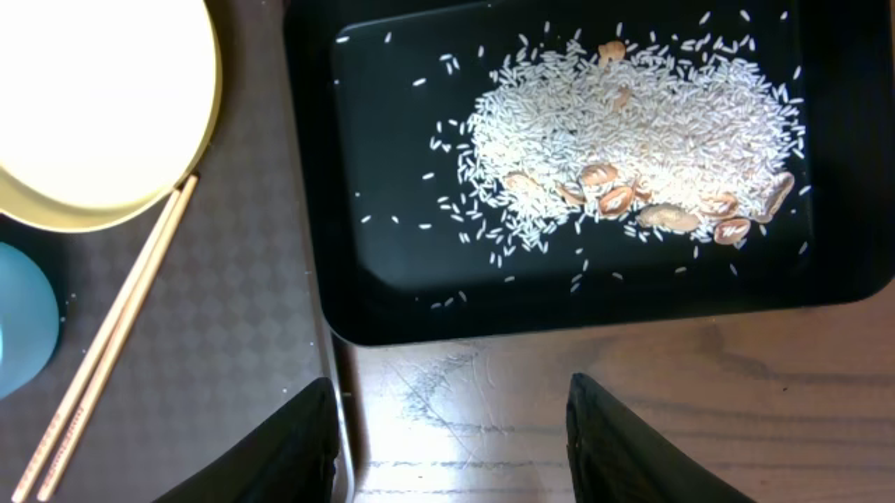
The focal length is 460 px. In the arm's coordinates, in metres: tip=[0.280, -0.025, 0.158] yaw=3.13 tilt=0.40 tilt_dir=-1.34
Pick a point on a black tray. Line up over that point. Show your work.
Black tray: at (393, 267)
Going straight down, the gripper lands at: (473, 298)
Offset right in the picture: about -0.046 m
Offset up in the picture: about 0.017 m
Picture right, in the arm's axes = (cos(yaw), sin(yaw)) = (cos(3.13), sin(3.13)) = (-1.000, 0.012)
Picture up, in the arm's axes = (-sin(yaw), cos(yaw)) = (-0.012, -1.000)
Move = offset right * picture right + offset up * picture up = -0.046 * (-1.000, 0.012) + 0.017 * (-0.012, -1.000) = (0.046, -0.018) m
Target = tip + move = (0.280, -0.025) + (0.046, -0.018) = (0.326, -0.043) m
Length of the move = sqrt(0.046^2 + (-0.018)^2) = 0.049 m
Lined up before the move (within 0.02 m)? 0.049 >= 0.02, so no
